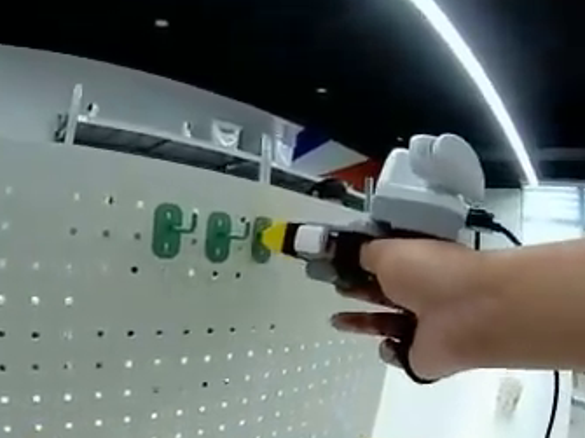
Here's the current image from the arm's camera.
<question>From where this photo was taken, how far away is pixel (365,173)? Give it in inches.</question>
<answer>around 195.3 inches</answer>
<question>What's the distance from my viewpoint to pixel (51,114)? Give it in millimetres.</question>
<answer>around 2250 millimetres</answer>
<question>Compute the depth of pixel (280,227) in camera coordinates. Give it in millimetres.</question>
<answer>around 320 millimetres</answer>
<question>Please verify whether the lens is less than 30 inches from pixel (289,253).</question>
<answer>yes</answer>
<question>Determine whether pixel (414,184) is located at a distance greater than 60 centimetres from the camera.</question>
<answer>no</answer>
